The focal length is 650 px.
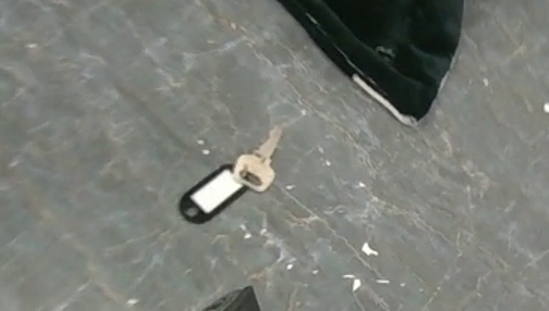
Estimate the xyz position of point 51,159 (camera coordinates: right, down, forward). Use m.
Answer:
(-0.123, 0.004, 0.405)

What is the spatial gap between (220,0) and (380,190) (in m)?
0.176

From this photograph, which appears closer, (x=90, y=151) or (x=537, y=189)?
(x=90, y=151)

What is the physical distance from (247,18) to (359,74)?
8.8cm

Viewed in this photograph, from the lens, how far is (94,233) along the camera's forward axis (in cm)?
38.7

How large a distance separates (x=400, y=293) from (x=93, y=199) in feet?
0.616

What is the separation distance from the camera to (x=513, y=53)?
1.681 ft

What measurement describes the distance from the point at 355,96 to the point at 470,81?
0.319 ft

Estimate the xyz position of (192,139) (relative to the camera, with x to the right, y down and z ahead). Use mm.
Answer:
(-48, -9, 426)

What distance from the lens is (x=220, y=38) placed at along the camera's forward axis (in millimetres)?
467

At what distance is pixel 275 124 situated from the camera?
0.440 m

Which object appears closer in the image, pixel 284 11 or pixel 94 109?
pixel 94 109

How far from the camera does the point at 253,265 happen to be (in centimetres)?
39.0

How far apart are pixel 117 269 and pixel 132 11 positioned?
18.0 cm

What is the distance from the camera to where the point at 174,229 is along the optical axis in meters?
0.395

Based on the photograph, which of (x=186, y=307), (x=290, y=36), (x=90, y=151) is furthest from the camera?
(x=290, y=36)

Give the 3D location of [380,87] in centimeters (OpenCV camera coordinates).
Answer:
(7.4, -4.7, 45.1)

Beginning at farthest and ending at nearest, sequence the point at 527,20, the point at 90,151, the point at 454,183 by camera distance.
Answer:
the point at 527,20 > the point at 454,183 > the point at 90,151

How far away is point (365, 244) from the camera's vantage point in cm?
40.8

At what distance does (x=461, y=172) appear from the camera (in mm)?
446

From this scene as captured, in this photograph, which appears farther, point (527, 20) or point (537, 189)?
point (527, 20)

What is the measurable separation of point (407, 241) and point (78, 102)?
21.8 cm

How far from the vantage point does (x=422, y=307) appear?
0.393 m
